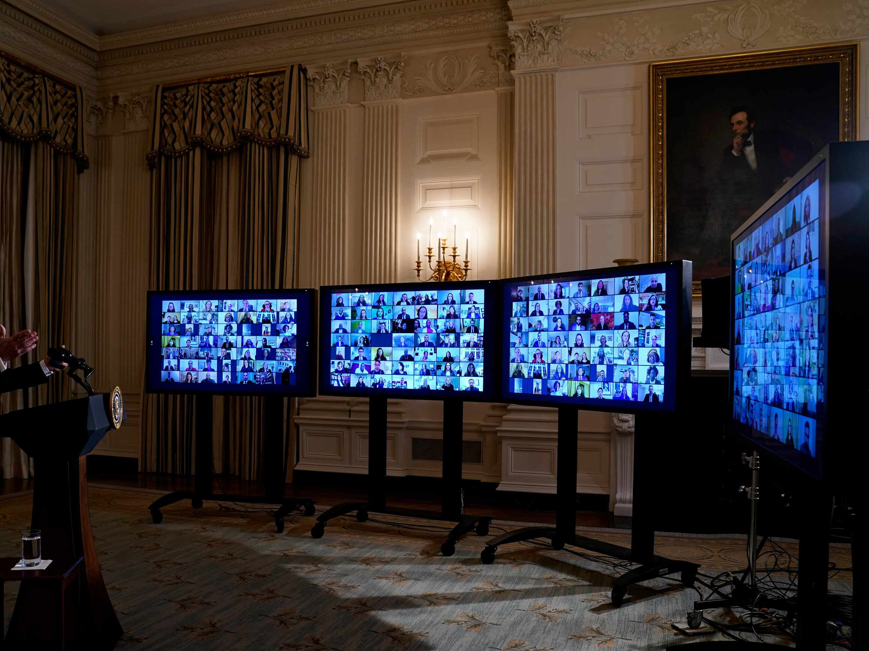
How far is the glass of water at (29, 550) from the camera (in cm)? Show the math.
Edges: (30, 528), (30, 566)
True span across the line of sight: about 12.3 cm
Apparent span = 566 - 528 = 38 px
Focal length: about 700 px
Distance = focal length * true span / apparent span = 700 * 12.3 / 38 = 226.6 cm
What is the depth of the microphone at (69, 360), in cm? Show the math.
Edges: (48, 349), (91, 374)
True span across the line of sight: about 19.0 cm
Apparent span = sqrt((91 - 48)^2 + (374 - 349)^2) = 50 px
Distance = focal length * true span / apparent span = 700 * 19.0 / 50 = 266.0 cm
